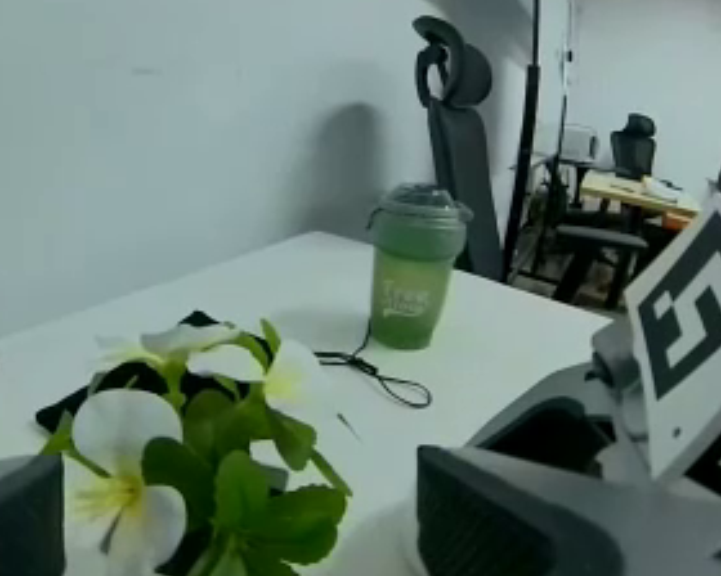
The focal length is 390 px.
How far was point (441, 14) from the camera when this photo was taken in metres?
1.134

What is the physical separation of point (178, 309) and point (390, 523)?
320mm

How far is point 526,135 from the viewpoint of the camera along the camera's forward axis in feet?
3.692

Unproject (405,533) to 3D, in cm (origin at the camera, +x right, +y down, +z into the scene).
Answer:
(3.3, 14.5, 21.7)

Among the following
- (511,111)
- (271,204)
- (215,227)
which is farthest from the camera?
(511,111)

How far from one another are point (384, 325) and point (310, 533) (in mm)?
285

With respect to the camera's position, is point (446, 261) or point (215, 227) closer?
point (446, 261)

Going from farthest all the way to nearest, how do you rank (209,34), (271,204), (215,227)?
(271,204) > (215,227) > (209,34)

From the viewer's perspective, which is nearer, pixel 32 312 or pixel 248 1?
pixel 32 312

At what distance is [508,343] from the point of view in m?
0.429

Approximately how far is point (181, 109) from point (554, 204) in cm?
262.9

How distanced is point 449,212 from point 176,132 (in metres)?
0.402

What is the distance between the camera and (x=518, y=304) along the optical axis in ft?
1.701

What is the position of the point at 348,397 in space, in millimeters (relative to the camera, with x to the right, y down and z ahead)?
(-8, 91, 323)

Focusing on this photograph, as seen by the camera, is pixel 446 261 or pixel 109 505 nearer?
pixel 109 505

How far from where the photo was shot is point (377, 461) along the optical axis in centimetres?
26.6

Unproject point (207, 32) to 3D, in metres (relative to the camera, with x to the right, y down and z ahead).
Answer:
(-0.209, -0.387, 0.479)

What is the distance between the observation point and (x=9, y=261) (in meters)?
0.336

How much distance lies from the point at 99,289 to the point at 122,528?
476 mm

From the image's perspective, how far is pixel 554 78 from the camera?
1519 mm

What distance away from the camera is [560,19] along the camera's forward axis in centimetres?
148.9

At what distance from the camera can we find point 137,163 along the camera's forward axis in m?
0.453

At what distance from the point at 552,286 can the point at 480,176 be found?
192.9 centimetres
